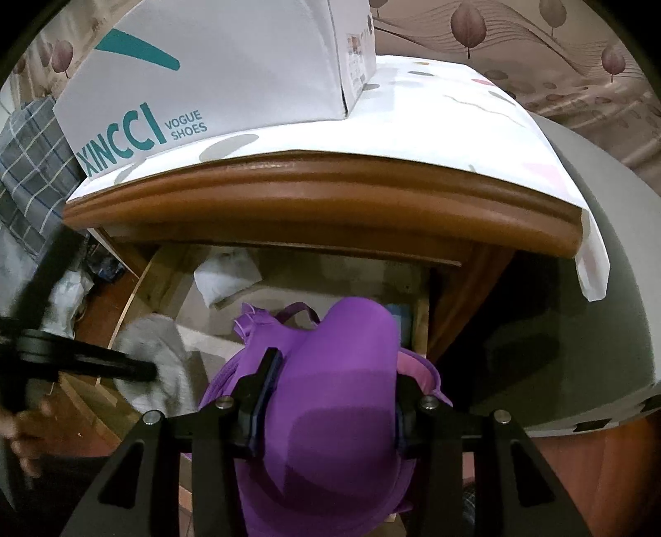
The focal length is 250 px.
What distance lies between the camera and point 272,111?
10.9 centimetres

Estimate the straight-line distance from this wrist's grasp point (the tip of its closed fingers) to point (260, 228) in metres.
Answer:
0.09

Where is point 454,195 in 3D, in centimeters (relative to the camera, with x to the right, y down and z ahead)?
(4.7, -3.3, 8.2)

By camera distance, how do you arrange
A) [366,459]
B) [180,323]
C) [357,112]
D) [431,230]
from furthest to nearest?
[180,323], [357,112], [431,230], [366,459]

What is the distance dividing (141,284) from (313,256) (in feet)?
0.81

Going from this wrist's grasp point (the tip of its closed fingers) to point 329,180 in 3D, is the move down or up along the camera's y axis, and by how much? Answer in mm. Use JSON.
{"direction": "up", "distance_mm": 77}

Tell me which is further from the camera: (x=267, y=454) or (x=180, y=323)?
(x=180, y=323)

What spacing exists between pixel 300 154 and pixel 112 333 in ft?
3.12

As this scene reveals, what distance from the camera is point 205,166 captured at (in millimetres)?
105

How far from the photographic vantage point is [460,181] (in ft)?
0.25

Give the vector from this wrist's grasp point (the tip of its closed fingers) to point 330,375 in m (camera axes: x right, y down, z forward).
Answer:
(0.001, -0.004, -0.042)

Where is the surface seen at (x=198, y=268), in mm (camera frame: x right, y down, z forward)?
(-176, -23, 320)

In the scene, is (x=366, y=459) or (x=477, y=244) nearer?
(x=366, y=459)

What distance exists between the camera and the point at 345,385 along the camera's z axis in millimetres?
84

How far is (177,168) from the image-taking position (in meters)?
0.11

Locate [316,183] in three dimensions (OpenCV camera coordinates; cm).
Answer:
(-0.4, -4.0, 9.4)

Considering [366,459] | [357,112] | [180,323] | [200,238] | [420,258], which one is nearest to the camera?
[366,459]

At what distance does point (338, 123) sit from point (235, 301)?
273 millimetres

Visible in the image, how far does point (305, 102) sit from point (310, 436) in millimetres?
144

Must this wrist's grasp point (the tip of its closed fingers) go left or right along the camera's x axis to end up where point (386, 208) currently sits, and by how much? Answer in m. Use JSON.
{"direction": "right", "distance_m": 0.021}

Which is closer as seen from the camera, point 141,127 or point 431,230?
point 431,230

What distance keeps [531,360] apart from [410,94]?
28.1cm

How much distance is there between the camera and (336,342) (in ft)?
0.32

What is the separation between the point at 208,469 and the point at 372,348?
0.07 m

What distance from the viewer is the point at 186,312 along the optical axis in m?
0.33

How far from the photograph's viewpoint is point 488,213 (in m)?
0.08

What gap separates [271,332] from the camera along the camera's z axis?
0.463 feet
